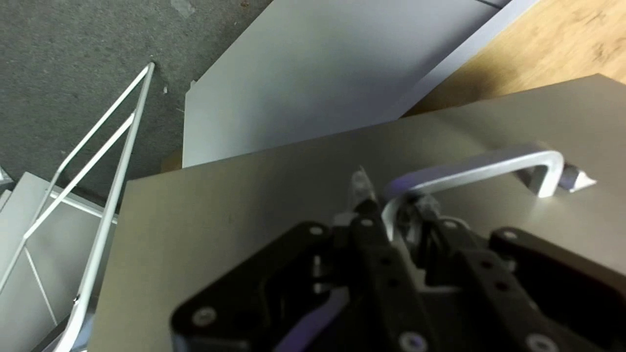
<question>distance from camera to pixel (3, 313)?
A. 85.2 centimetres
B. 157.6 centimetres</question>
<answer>A</answer>
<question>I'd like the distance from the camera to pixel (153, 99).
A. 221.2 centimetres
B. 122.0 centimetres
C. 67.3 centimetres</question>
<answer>B</answer>
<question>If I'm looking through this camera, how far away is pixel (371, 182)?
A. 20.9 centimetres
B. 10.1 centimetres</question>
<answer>A</answer>
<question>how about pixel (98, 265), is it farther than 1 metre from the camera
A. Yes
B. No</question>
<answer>B</answer>
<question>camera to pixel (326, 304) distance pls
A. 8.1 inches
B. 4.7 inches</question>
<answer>B</answer>
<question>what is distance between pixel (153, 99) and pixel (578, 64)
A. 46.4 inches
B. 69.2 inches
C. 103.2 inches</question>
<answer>A</answer>
